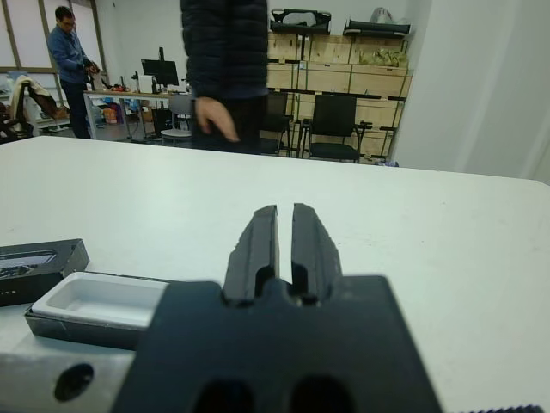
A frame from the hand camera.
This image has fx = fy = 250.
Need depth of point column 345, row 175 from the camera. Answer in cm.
54.6 centimeters
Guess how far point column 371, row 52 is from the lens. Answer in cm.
231.3 centimeters
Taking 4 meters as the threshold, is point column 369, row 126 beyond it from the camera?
no
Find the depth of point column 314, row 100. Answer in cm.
239.6 centimeters
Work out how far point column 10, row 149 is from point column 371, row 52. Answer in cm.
263.4 centimeters
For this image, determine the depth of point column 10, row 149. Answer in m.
0.584 meters
